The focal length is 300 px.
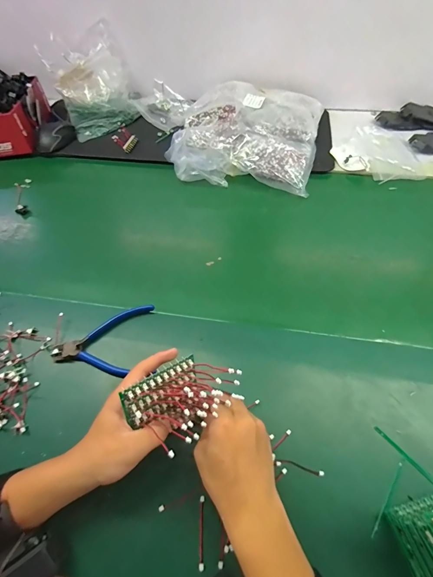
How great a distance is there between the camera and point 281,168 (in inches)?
24.08

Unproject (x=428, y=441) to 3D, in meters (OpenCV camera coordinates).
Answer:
(0.241, 0.174, 0.343)

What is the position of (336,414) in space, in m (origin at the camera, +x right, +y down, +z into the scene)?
(0.143, 0.150, 0.359)

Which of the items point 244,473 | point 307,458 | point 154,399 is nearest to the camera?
point 244,473

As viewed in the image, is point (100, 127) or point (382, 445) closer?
point (382, 445)

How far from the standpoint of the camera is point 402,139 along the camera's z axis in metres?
0.699

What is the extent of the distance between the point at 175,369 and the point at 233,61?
0.909 metres

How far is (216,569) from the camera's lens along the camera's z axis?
28.7 cm

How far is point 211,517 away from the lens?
0.311 meters

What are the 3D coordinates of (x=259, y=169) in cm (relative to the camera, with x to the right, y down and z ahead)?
(8.9, -24.4, 62.2)

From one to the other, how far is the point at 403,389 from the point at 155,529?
1.061 ft

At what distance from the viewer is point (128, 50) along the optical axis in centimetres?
81.1

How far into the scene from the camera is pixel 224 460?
273 mm

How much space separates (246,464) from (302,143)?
1.988 feet

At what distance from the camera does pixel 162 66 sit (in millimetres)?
861

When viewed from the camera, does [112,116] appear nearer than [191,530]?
No

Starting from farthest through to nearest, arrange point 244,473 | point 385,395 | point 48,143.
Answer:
point 48,143 > point 385,395 > point 244,473

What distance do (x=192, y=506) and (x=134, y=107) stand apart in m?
0.879

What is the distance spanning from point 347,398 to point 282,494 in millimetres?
134

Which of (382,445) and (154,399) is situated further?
(382,445)

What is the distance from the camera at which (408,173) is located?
608 mm

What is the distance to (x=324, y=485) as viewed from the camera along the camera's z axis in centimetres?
31.9

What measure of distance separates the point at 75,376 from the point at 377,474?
0.380 metres
